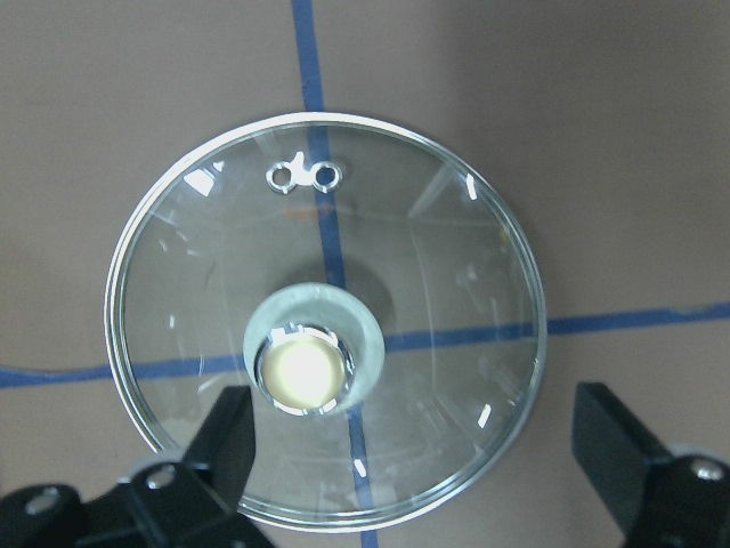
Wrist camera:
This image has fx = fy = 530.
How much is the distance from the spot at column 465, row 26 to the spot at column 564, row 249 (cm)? ~12.3cm
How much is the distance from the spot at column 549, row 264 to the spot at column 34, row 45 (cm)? ~28.8cm
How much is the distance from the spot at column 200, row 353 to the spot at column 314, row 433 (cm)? ~7.9cm
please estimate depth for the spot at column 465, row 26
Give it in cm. Roughly 25.9cm from the viewpoint.
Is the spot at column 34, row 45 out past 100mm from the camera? yes
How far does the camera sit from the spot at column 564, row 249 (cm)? It's about 28.1cm away.
